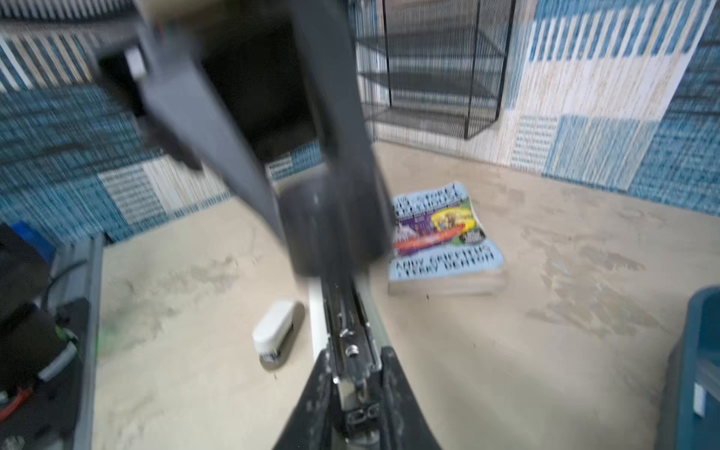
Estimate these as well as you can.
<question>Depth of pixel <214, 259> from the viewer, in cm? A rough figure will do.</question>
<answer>40 centimeters from the camera.</answer>
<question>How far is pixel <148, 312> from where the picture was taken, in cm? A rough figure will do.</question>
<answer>It's 33 centimeters away.</answer>
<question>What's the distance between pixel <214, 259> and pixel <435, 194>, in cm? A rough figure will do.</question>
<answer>~37 centimeters</answer>
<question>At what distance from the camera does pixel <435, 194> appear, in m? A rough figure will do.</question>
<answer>About 0.43 meters.</answer>
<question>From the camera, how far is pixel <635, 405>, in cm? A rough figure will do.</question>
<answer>Somewhere near 19 centimeters.</answer>
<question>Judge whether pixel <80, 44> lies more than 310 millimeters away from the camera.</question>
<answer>Yes.</answer>
